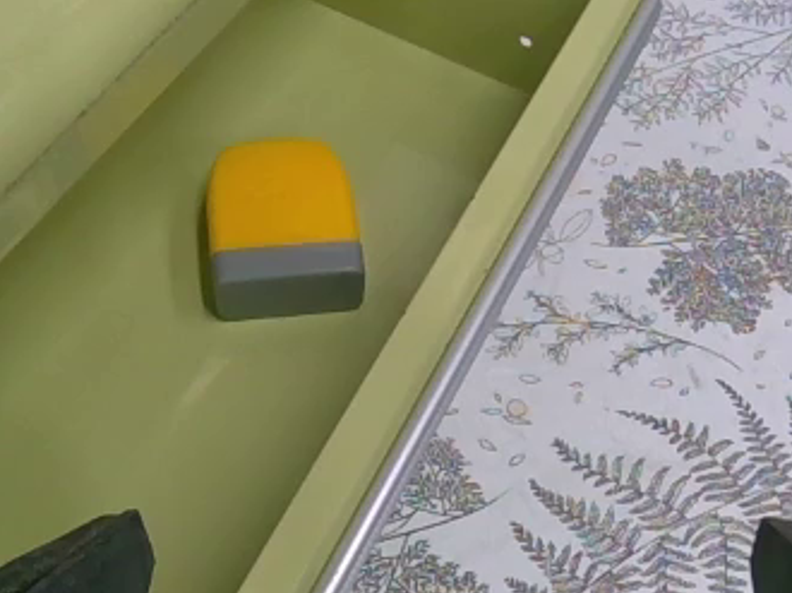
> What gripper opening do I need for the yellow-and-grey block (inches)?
Approximately 1.7 in.
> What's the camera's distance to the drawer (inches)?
Approximately 11.2 in.
